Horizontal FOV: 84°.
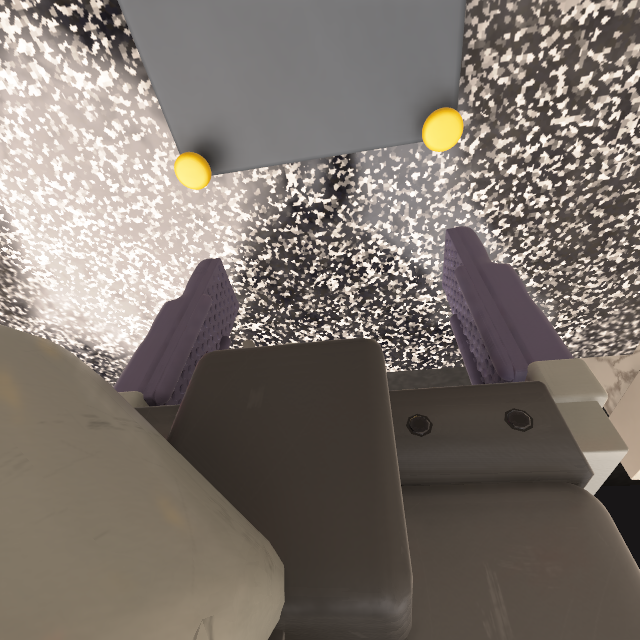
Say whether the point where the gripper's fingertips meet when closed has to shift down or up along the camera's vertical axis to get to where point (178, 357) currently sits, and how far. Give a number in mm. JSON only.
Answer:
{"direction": "down", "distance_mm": 34}

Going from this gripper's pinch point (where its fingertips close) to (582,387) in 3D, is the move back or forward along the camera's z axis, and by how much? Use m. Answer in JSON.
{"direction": "back", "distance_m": 0.080}

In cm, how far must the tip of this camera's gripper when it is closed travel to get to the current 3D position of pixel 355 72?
17.5

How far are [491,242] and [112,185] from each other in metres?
0.379

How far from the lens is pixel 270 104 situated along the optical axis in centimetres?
25.9

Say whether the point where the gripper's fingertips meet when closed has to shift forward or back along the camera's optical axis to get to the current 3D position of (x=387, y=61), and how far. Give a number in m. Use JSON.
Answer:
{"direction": "forward", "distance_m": 0.083}

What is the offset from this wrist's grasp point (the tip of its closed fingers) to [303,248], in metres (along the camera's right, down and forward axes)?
(-0.023, -0.054, 0.218)

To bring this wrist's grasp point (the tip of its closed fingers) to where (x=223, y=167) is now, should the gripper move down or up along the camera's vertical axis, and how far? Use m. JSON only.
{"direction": "up", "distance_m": 0.104}

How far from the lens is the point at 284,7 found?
223 millimetres

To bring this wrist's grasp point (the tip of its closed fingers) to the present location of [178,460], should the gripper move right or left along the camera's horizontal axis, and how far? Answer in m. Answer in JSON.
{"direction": "left", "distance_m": 0.019}

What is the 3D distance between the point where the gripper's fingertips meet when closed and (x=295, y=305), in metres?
0.273

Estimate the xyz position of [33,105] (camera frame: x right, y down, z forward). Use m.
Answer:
(-0.241, -0.180, 0.295)

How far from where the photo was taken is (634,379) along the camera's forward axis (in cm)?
59.0

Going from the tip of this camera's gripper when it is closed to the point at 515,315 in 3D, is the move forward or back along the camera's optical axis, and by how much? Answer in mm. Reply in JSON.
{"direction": "back", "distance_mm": 60}

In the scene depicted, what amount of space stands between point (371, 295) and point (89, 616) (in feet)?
1.323

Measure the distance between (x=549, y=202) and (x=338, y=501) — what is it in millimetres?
385

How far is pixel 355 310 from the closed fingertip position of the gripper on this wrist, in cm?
27.5

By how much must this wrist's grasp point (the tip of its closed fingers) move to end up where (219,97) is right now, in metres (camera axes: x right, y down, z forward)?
(-0.079, -0.141, 0.101)

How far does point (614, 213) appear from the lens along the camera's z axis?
335mm

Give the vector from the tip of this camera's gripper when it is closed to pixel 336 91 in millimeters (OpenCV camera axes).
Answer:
(6, -142, 96)
